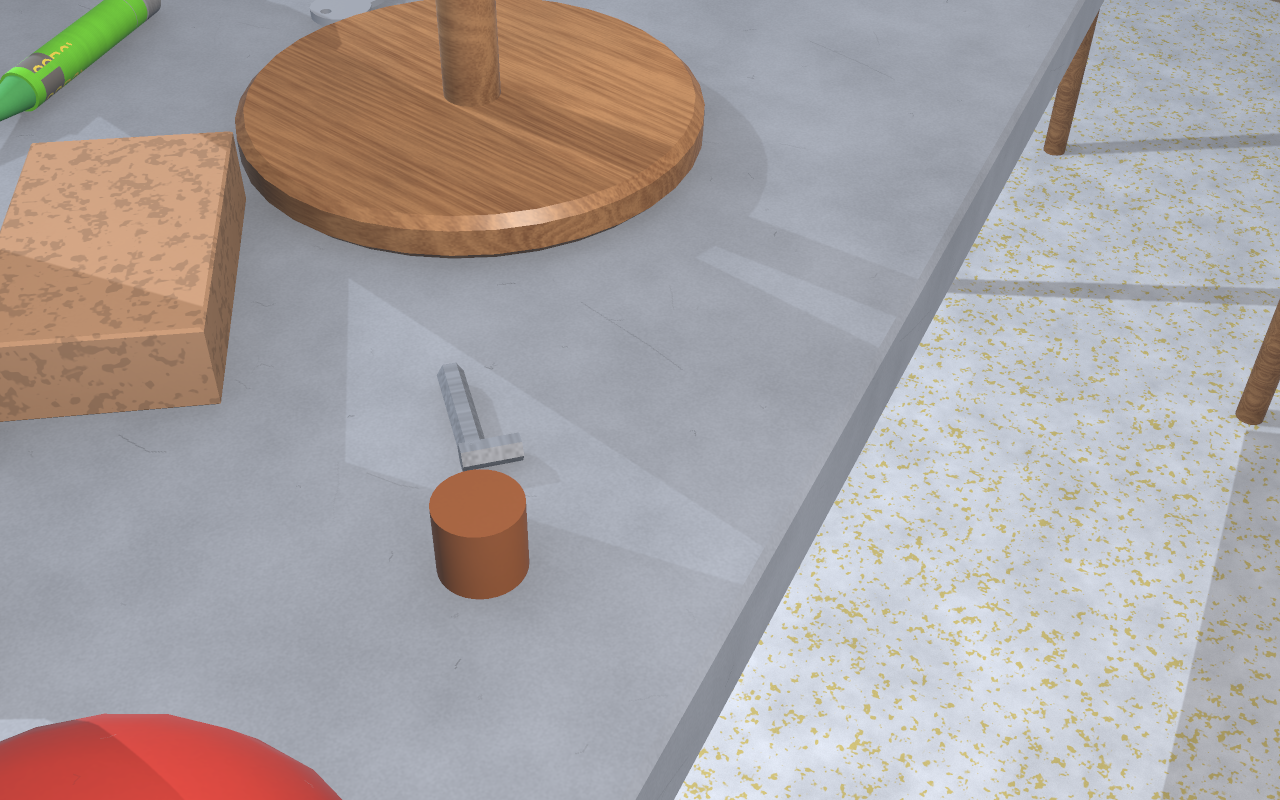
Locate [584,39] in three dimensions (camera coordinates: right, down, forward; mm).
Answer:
(-18, -119, 459)

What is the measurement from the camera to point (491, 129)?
413mm

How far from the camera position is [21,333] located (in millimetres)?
321

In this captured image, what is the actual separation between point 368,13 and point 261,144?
89mm

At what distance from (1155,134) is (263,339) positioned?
174.5cm

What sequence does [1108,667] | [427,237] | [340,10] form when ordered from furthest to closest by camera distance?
[1108,667]
[340,10]
[427,237]

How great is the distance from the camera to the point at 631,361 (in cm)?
35.4

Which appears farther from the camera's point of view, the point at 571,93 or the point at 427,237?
the point at 571,93

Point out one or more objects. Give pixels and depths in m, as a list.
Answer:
- box (119, 275): 0.338 m
- hex key (470, 425): 0.325 m

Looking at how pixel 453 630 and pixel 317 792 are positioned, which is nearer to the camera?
pixel 317 792

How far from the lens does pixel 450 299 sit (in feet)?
1.222

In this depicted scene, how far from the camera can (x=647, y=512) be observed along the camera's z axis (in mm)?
313

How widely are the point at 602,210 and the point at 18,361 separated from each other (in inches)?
6.14

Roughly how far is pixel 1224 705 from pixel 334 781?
1067mm

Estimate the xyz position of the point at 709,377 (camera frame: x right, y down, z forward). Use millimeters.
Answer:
(17, -6, 349)

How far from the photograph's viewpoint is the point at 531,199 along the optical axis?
1.262ft

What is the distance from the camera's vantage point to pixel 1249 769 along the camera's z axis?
1.111m

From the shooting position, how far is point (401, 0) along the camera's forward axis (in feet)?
1.676
